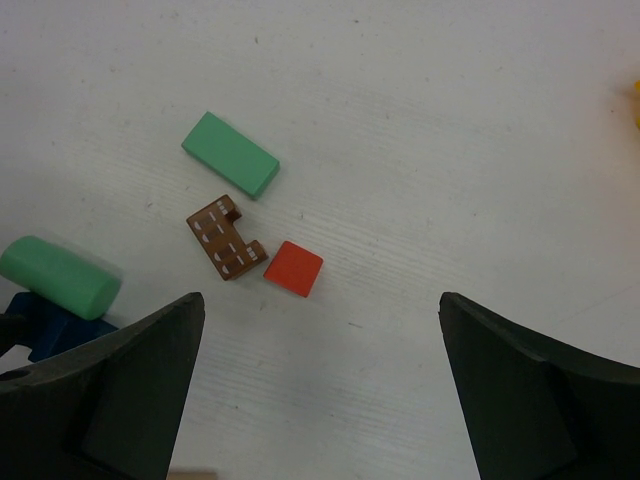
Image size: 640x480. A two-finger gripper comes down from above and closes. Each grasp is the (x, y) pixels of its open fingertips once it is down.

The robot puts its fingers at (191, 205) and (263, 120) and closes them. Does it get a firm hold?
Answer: No

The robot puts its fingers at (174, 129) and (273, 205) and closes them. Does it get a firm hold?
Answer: Yes

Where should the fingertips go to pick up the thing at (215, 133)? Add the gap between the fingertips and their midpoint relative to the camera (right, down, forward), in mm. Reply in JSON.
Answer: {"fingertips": [[189, 122], [276, 189]], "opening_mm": 70, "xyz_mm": [-61, -58, 252]}

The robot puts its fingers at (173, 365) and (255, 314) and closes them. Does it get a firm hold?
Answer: No

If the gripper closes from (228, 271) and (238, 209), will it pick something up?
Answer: No

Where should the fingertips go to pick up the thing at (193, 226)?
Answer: [[195, 261], [264, 217]]

